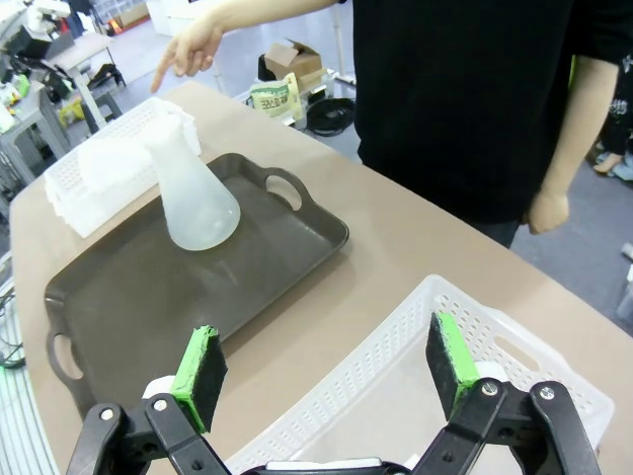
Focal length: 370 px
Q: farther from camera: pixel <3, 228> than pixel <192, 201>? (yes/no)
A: yes
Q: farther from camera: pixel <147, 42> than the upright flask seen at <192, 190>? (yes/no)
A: yes
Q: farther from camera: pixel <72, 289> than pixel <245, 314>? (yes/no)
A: yes
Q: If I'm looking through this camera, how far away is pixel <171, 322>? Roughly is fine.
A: 41 cm
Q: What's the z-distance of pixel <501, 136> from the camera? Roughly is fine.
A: 43 cm
